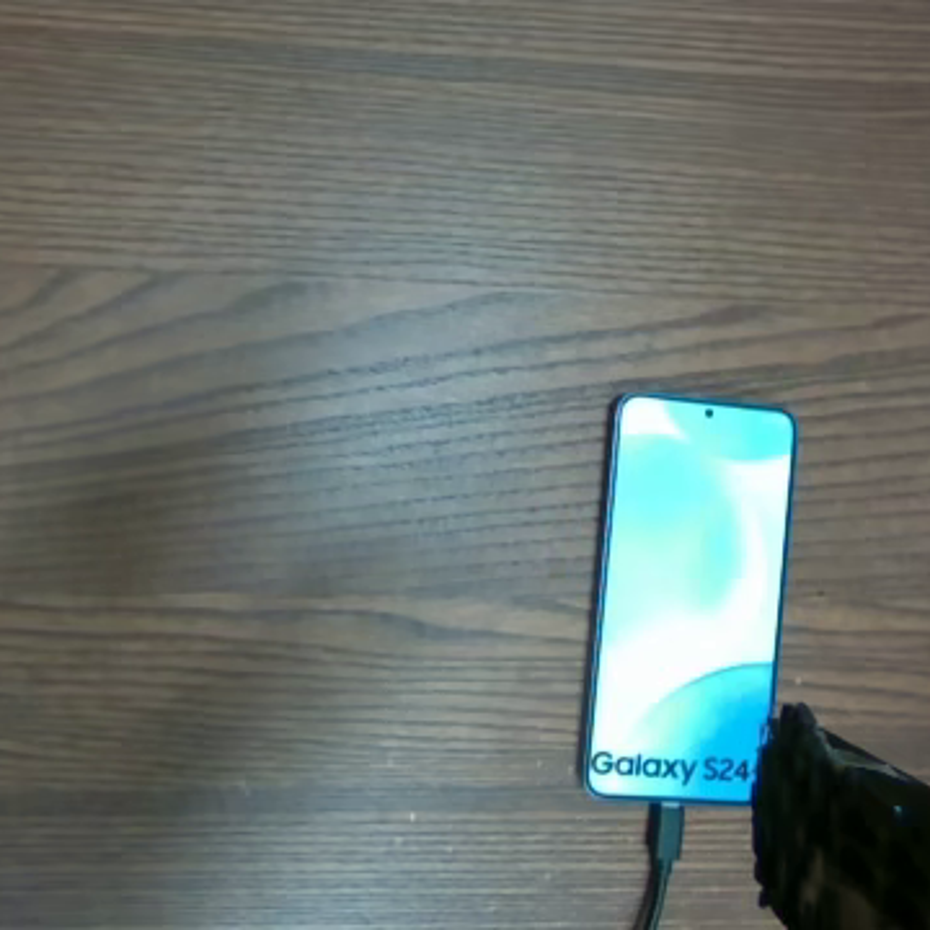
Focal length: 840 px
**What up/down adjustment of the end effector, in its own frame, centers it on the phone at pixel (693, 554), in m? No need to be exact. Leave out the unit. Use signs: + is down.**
0.10

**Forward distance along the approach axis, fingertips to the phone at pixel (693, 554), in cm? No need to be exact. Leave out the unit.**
21

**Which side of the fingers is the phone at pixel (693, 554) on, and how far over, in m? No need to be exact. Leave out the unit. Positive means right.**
0.13

